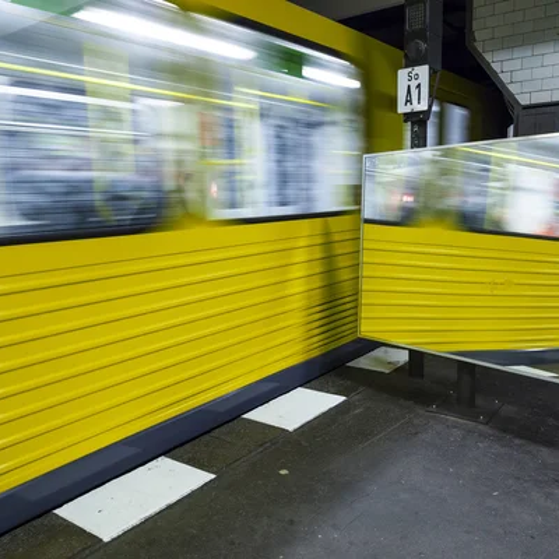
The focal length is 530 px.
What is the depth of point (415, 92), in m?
3.641
